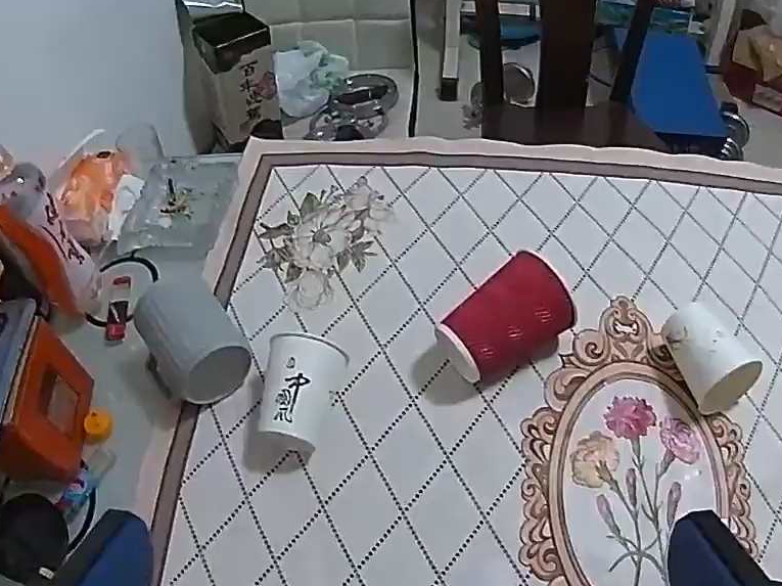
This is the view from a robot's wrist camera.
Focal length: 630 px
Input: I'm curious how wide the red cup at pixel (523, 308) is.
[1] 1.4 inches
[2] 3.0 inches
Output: [2]
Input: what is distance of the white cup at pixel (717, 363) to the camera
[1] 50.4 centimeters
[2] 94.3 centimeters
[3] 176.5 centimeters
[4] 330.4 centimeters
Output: [1]
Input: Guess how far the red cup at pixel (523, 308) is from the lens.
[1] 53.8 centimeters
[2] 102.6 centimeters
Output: [1]
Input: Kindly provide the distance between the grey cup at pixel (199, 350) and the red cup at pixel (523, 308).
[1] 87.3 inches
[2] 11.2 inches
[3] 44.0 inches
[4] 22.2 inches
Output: [2]
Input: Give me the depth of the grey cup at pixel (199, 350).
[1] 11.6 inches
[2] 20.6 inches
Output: [2]
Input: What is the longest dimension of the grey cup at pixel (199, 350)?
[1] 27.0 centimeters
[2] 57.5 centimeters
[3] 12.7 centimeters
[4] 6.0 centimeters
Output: [3]
